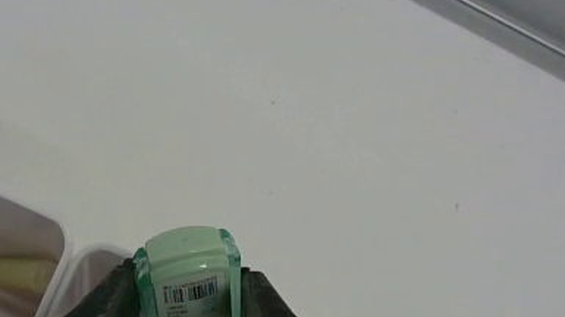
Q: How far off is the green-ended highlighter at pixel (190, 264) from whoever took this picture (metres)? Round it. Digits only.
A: 0.13
